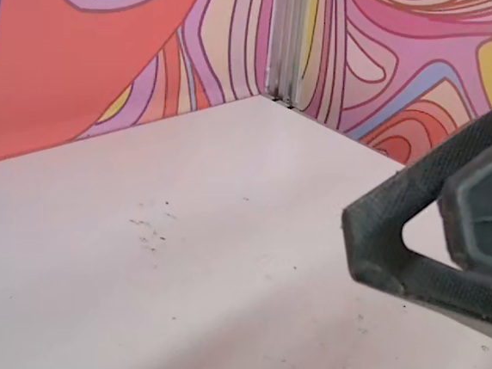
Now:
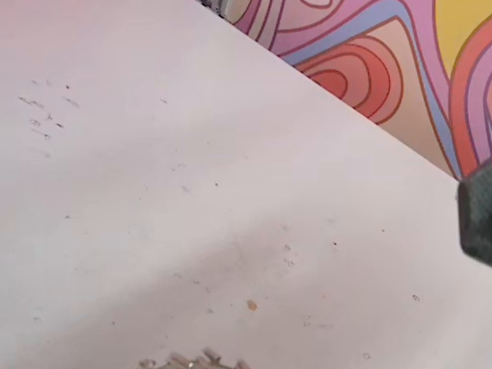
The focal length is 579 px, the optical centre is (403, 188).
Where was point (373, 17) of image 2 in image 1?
[425, 82]
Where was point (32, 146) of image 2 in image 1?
[142, 260]
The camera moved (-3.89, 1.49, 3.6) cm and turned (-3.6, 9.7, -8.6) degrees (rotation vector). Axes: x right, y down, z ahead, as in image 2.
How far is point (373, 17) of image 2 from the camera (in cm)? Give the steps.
Same point in image 1: (425, 82)
Lens distortion: small, but non-square pixels can throw off triangulation
Depth by eye ≈ 70.5 cm
